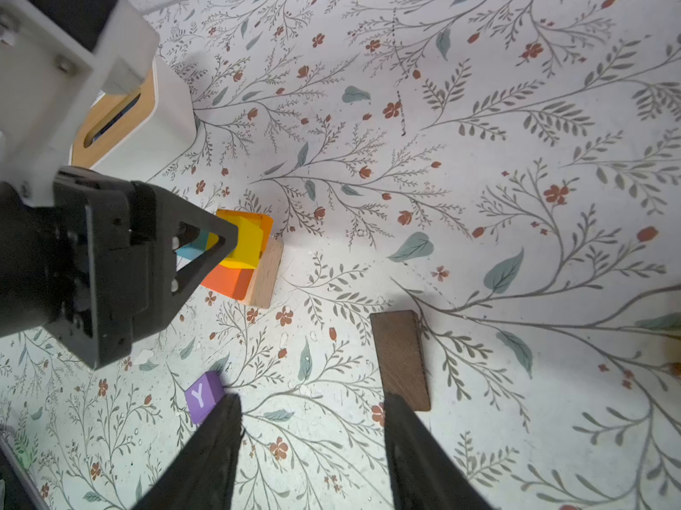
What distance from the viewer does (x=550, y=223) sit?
0.659ft

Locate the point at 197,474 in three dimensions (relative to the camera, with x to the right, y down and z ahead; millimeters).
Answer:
(-31, 45, 60)

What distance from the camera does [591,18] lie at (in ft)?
0.733

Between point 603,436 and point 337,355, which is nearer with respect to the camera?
point 603,436

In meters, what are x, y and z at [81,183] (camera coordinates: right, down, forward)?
(-0.100, -0.026, 0.099)

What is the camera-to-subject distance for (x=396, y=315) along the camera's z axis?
0.639 ft

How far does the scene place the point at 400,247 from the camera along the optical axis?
231 mm

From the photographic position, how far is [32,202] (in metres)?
0.092

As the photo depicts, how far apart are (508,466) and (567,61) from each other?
260 mm

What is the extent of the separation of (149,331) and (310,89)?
27.9cm

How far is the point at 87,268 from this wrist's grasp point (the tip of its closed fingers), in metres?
0.093

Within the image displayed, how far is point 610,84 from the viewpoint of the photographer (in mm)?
209

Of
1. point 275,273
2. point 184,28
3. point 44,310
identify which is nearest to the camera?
point 44,310

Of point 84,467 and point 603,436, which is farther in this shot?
point 84,467

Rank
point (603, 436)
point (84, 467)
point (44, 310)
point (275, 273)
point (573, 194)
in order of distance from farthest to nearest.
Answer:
point (84, 467), point (275, 273), point (573, 194), point (603, 436), point (44, 310)

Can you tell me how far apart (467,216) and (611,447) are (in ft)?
0.464

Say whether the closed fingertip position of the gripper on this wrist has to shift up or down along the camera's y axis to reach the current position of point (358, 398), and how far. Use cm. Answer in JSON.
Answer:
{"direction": "down", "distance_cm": 5.1}

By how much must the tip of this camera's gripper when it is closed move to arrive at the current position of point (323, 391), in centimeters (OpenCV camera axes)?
(-0.4, 5.2, 13.0)

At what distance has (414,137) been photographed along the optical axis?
250 mm

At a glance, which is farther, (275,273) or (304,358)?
(275,273)

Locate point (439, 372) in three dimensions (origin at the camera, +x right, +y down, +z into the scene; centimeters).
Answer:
(6.5, 7.4, 20.2)

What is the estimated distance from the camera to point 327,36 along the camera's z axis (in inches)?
12.55

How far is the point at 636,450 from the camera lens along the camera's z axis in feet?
0.537

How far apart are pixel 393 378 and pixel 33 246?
199mm

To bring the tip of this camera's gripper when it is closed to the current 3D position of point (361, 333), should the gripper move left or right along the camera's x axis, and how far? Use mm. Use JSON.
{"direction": "right", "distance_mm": 26}

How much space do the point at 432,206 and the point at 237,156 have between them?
0.227m

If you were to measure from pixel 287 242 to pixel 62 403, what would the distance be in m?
0.362
